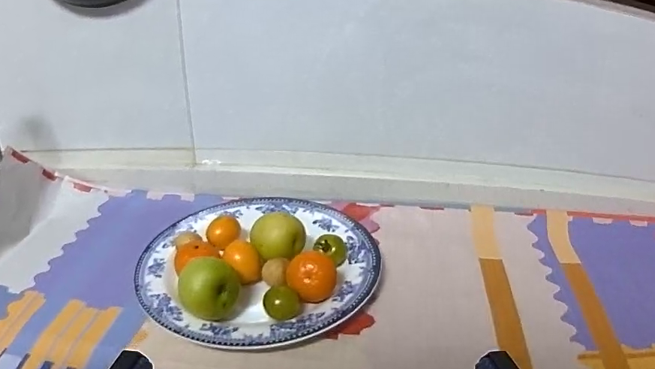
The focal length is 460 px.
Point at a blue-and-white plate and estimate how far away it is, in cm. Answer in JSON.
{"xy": [250, 330], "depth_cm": 33.6}
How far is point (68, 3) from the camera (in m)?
0.43
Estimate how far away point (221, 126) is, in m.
0.49
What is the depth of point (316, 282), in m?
0.36
